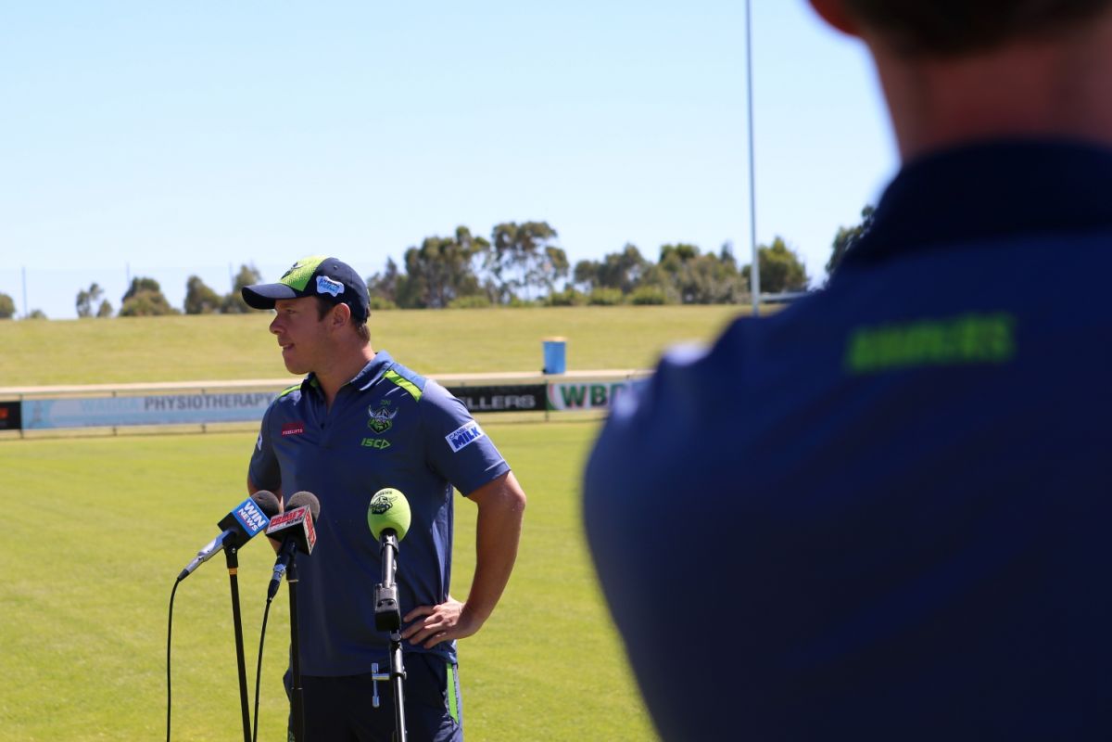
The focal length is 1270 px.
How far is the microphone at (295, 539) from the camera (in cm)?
399.2
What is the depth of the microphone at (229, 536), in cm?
399.0
